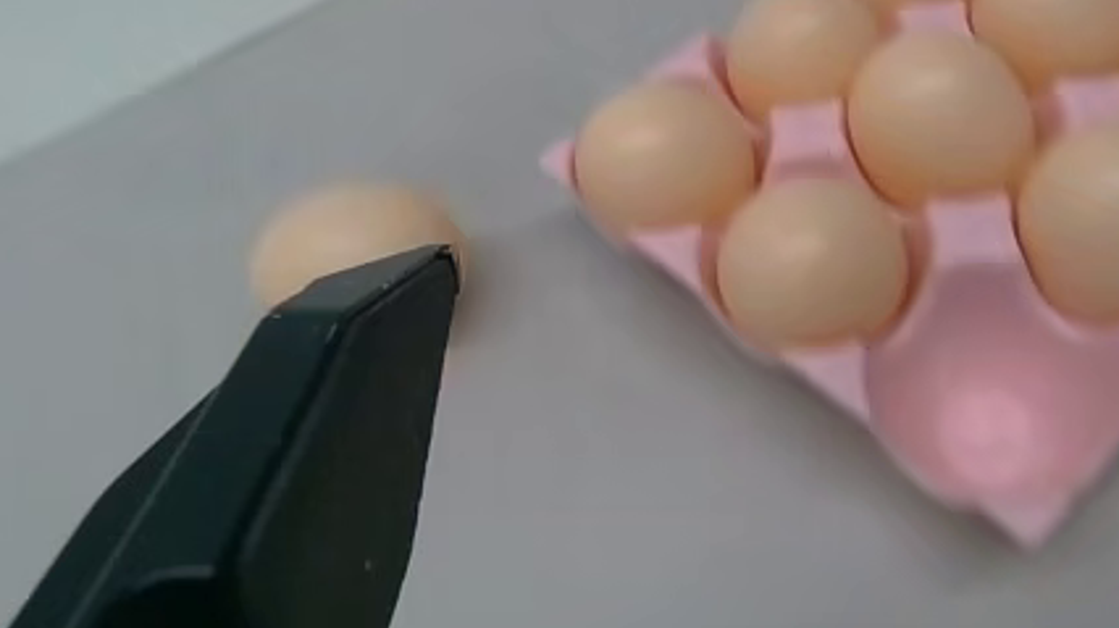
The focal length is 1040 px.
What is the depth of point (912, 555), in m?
0.197
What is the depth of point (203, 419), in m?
0.069
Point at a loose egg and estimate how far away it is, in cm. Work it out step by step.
Location: (348, 240)
Endpoints: (251, 248), (460, 228)
Apparent size = sqrt((460 - 251)^2 + (248 - 228)^2) = 210 px
Real size ≈ 4.4 cm
Depth = focal length * real size / apparent size = 1040 * 4.4 / 210 = 21.8 cm
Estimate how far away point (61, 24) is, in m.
0.344
